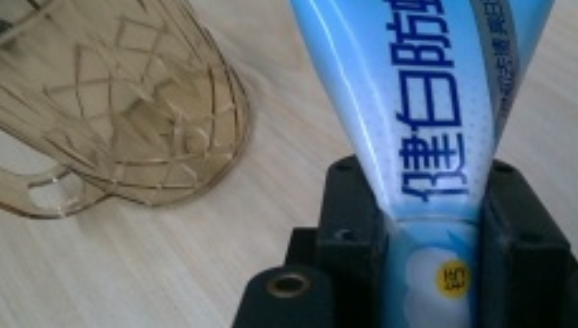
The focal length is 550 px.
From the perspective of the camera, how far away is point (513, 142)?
190mm

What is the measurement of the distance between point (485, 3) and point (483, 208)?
0.117 ft

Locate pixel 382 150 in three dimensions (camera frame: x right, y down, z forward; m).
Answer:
(0.015, -0.002, 0.087)

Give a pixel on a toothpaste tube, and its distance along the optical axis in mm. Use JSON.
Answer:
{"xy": [425, 69], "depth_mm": 88}

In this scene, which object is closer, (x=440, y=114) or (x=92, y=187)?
(x=440, y=114)

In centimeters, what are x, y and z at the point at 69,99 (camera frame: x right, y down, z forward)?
(-6.4, -1.9, 17.2)

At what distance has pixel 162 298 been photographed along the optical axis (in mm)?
213

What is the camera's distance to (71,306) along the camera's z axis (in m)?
0.226

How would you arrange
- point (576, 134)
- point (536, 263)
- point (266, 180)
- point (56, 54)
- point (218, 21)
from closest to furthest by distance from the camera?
point (536, 263)
point (56, 54)
point (576, 134)
point (266, 180)
point (218, 21)

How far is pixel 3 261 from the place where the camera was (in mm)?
248

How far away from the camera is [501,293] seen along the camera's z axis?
0.073m

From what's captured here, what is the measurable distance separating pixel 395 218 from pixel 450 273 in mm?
12

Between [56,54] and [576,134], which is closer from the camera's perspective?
[56,54]

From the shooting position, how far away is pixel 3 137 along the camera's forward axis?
11.34 inches

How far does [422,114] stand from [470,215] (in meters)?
0.018

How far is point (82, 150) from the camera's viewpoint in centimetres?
19.4

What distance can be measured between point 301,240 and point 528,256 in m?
0.035

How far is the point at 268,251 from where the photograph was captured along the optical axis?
0.206 metres
